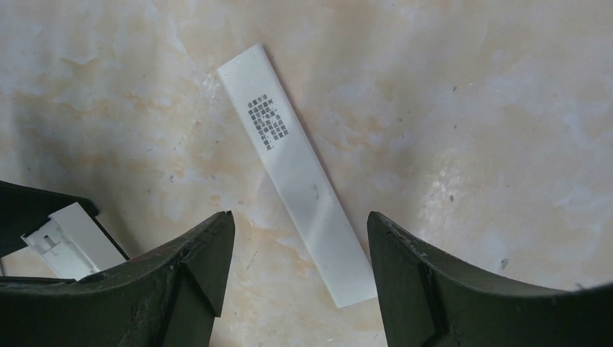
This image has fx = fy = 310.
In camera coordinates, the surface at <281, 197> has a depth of 178 mm.
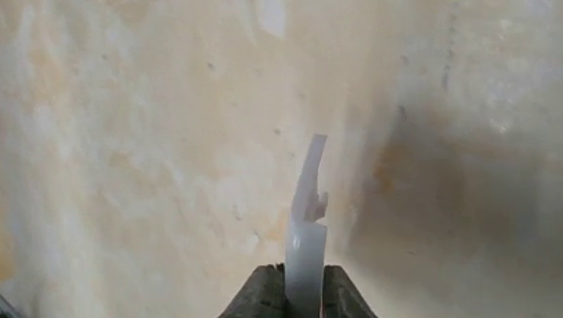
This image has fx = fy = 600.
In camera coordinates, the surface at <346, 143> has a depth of 158 mm.
